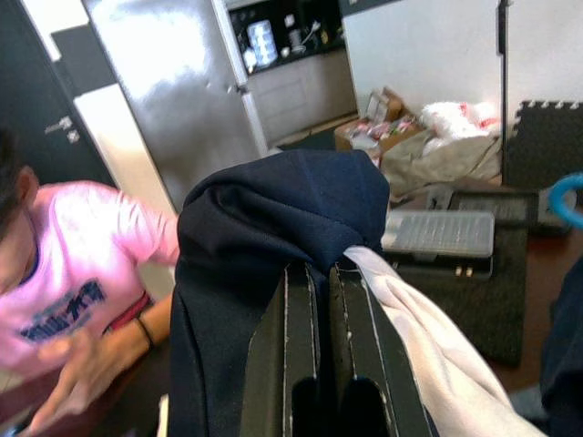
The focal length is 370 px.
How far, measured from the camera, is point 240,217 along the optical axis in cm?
10.9

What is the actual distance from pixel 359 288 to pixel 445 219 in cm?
47.3

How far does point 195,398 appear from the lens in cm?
11.3

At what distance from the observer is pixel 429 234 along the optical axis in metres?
0.496

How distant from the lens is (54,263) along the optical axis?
1.835 feet

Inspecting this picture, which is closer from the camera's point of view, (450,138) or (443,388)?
(443,388)

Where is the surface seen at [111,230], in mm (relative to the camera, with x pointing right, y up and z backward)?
(-290, -23, -579)

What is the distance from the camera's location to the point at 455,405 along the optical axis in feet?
0.273

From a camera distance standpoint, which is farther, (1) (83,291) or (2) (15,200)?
(1) (83,291)

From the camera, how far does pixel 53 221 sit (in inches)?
21.78

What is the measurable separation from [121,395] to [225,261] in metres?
0.438

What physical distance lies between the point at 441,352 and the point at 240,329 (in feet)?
0.191

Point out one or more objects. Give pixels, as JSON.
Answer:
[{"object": "steel door", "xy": [174, 82]}]

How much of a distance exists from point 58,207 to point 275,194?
1.897 feet

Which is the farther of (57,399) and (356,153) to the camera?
(57,399)

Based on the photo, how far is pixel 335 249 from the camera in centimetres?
9.9

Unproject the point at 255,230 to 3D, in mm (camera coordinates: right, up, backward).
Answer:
(-11, -4, -104)

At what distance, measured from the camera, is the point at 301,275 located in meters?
0.090
